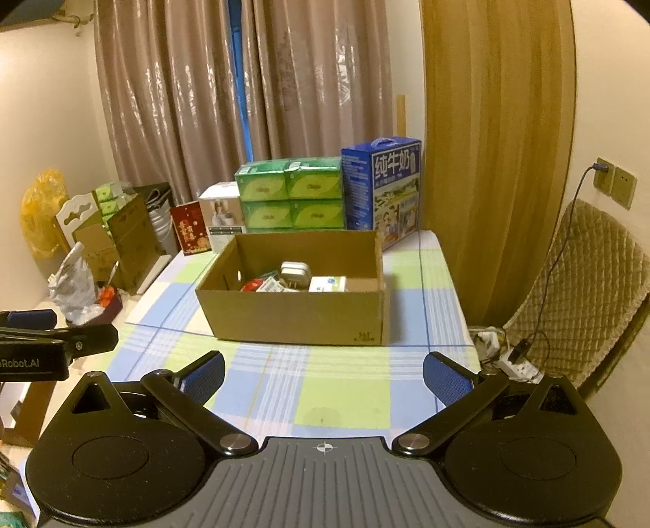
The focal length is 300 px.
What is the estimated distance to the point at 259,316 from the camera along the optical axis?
0.55 meters

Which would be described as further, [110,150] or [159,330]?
[110,150]

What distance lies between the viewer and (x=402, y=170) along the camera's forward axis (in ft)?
2.44

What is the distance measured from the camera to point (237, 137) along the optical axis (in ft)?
5.13

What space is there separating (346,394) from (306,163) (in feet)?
1.79

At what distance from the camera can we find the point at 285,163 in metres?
0.73

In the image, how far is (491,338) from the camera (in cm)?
88.5

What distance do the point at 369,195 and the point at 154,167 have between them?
1.69m

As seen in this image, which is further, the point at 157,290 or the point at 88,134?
the point at 88,134

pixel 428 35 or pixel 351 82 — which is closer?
pixel 428 35

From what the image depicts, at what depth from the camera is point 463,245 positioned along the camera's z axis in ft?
3.03

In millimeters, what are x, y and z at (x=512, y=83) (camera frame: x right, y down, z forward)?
(536, -552, 589)

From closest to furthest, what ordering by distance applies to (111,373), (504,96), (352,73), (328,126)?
(111,373) → (504,96) → (352,73) → (328,126)

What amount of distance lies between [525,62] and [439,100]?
1.045ft

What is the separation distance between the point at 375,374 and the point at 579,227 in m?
0.73

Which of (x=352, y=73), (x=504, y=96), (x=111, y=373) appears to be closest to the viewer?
(x=111, y=373)

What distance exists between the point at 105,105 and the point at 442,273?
7.390 ft

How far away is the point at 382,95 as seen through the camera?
1376 mm

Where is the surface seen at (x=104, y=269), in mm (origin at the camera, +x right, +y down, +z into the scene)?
(-1090, -50, 1223)

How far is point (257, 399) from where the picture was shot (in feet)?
1.58

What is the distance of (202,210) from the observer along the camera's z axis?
31.84 inches

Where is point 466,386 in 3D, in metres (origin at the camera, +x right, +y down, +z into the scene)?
(0.046, 0.034, 0.084)

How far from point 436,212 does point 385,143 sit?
288 mm
